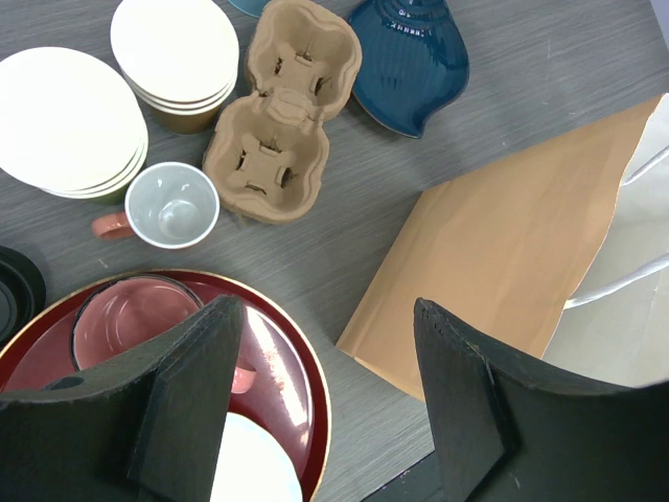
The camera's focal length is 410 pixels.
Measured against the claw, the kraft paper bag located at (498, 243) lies right.
